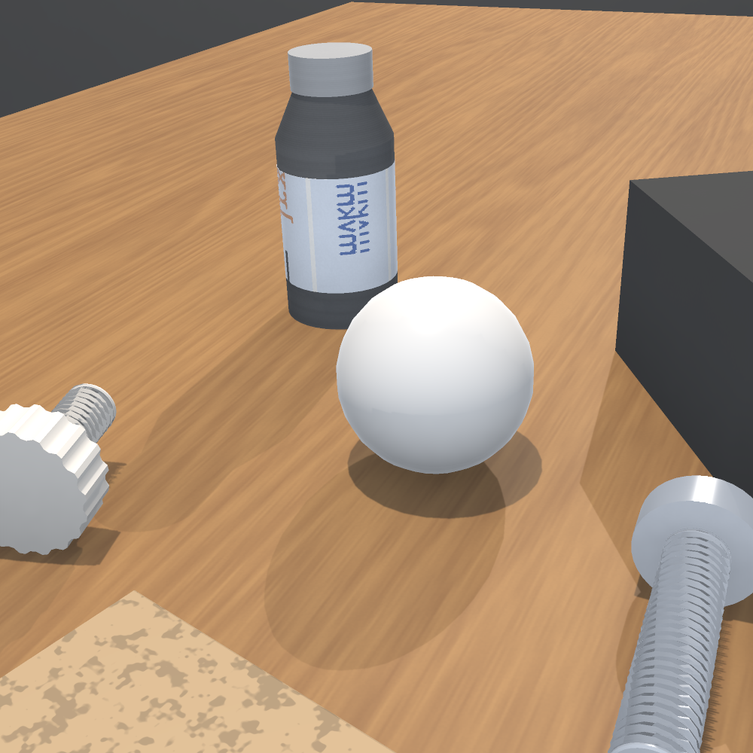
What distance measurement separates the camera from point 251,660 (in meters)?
0.236

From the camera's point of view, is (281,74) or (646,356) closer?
(646,356)

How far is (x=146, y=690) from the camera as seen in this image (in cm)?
20.0

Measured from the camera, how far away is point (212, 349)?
0.379 m

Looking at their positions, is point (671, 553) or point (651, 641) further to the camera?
point (671, 553)

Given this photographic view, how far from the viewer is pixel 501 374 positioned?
27.3 cm

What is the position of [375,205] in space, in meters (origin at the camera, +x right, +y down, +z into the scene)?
(0.000, -0.062, 0.373)

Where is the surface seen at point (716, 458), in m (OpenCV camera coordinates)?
(0.097, 0.023, 0.292)

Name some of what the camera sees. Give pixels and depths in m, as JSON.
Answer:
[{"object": "ball", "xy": [434, 374], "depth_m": 0.267}, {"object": "bottle", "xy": [335, 186], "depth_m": 0.364}]

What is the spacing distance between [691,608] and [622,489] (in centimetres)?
7.8

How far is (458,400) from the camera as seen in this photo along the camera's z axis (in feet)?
0.881

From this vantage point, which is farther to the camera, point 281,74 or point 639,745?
point 281,74

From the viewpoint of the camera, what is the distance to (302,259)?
0.382 m

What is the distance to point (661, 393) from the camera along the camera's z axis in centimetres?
32.8

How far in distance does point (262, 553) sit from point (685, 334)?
14.0 cm

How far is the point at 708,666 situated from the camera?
20.5 cm

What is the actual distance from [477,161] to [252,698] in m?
0.433

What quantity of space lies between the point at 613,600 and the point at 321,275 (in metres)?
0.179
